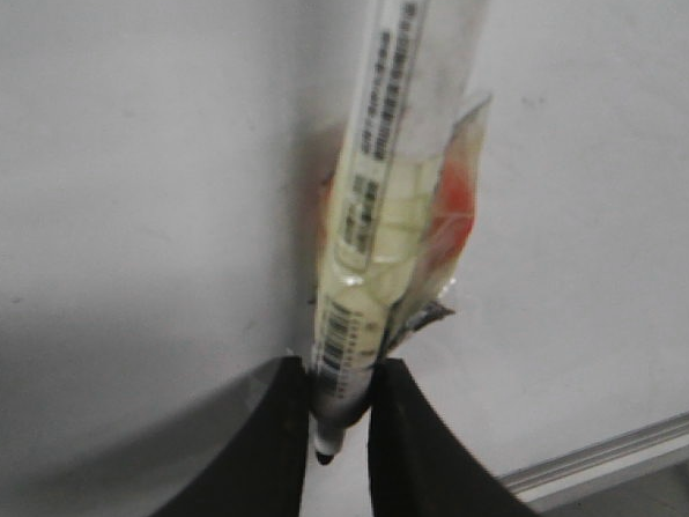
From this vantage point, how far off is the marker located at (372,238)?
~9.3 centimeters.
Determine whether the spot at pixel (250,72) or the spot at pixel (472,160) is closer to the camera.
The spot at pixel (250,72).
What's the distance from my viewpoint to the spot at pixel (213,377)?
~12.3 centimeters.
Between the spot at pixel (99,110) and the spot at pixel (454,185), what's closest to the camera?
The spot at pixel (99,110).
